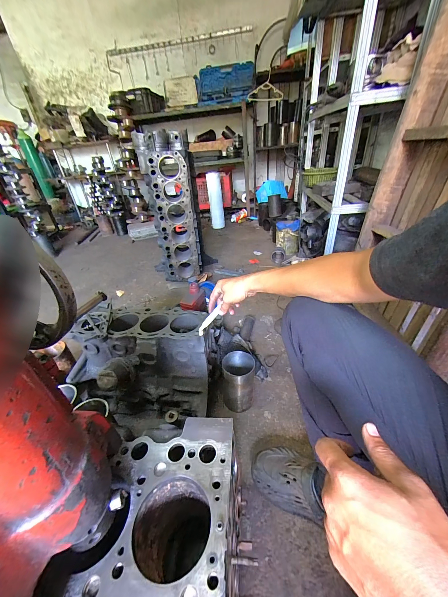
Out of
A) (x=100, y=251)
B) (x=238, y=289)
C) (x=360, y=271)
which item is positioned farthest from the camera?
(x=100, y=251)

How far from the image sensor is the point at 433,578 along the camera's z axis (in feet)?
0.451

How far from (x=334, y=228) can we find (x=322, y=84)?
97.5 centimetres

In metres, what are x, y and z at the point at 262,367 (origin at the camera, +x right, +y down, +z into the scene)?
(0.141, 0.253, 0.850)

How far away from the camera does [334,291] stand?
396 millimetres

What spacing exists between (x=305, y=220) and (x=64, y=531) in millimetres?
1587

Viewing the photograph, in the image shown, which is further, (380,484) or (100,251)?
(100,251)

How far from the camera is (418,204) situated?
30.20 inches

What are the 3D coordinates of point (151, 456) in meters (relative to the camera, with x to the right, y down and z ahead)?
(-0.110, 0.240, 0.353)

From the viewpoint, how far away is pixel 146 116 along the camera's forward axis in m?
2.244

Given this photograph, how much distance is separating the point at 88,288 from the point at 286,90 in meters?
2.282

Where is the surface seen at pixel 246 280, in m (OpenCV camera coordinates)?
(0.051, -0.042, 0.540)

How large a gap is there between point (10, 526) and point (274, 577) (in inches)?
19.66

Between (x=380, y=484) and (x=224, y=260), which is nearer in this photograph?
(x=380, y=484)

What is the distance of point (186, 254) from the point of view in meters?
1.357

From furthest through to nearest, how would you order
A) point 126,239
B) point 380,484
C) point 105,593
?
point 126,239, point 105,593, point 380,484

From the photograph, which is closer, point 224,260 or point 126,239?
point 224,260

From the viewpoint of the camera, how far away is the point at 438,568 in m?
0.140

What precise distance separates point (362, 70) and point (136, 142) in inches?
38.06

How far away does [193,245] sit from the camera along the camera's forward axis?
1312 mm

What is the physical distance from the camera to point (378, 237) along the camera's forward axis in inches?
35.75

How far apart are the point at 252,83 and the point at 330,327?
2.600 m

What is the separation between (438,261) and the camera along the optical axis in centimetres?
24.2
